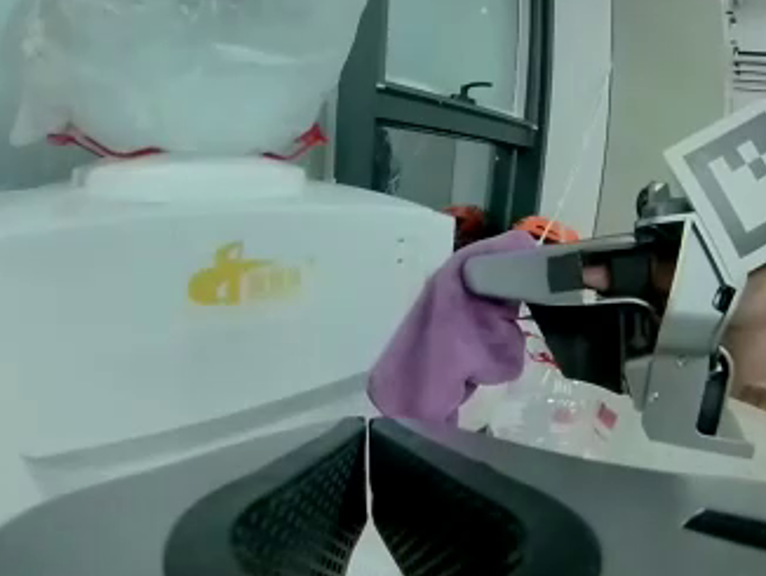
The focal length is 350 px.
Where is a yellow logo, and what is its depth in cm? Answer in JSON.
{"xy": [245, 276], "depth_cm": 15.6}
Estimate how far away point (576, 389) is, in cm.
72.3
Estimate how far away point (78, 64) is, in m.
0.137
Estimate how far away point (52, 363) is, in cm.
11.3
